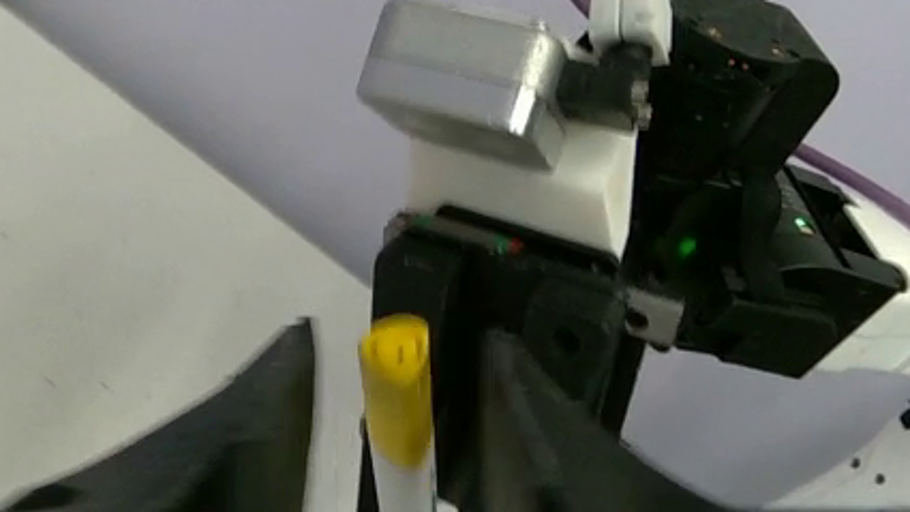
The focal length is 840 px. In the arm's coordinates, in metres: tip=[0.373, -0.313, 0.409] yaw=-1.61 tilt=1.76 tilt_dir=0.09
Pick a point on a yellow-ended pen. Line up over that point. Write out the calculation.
Yellow-ended pen: at (392, 354)
Where the gripper would land: (402, 347)
Gap right in the picture ~ -0.005 m
Gap up in the picture ~ -0.008 m
Picture right, in the arm's axes = (cos(yaw), sin(yaw)) = (cos(-1.61), sin(-1.61)) = (-0.039, -0.999)
Picture up, in the arm's axes = (-sin(yaw), cos(yaw)) = (0.999, -0.039)
Move = gap right * picture right + gap up * picture up = -0.005 * (-0.039, -0.999) + (-0.008) * (0.999, -0.039) = (-0.008, 0.005) m
New position = tip + move = (0.373, -0.313) + (-0.008, 0.005) = (0.365, -0.308) m
Distance to move = sqrt((-0.008)**2 + 0.005**2) = 0.009 m
Lined up before moving (within 0.02 m)? 0.009 < 0.02, so yes
